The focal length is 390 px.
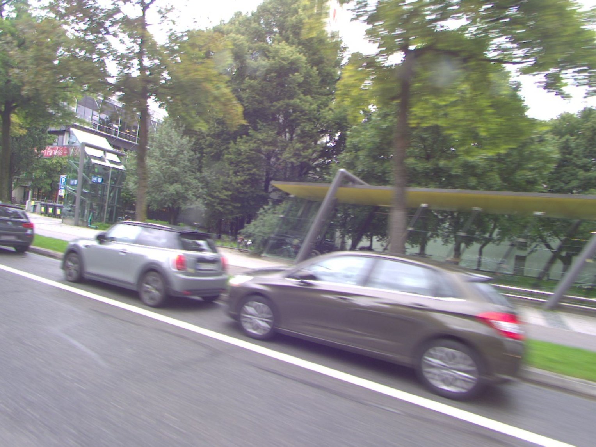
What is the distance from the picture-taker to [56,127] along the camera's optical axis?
675 inches

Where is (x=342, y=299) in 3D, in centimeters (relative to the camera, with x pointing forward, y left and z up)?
(496, -57, -94)

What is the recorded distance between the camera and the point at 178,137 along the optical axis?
2809 centimetres

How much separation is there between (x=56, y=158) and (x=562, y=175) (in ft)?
183

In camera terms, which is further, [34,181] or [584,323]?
[34,181]

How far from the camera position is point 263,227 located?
2018 centimetres

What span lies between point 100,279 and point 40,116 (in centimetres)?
1192

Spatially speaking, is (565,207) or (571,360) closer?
(571,360)

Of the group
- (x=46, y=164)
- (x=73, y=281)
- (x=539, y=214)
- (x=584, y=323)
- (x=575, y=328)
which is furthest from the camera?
(x=46, y=164)

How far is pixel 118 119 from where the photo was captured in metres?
13.5

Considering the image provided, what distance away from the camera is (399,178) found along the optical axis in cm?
777

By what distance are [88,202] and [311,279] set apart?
83.3 feet

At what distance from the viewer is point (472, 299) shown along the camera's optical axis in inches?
175

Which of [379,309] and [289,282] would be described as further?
[289,282]

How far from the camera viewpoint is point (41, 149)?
49148 millimetres

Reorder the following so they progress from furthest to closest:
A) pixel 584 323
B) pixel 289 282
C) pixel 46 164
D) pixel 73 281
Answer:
pixel 46 164
pixel 584 323
pixel 73 281
pixel 289 282

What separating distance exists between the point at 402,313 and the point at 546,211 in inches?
519

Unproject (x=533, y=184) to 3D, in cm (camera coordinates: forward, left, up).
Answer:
(2035, -1192, 190)

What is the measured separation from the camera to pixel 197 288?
679 cm

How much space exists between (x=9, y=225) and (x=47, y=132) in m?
50.3

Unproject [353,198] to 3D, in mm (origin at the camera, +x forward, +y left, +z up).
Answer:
(17872, -2531, 1104)

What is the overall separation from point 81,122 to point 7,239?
795 cm

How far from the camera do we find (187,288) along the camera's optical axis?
6603 millimetres
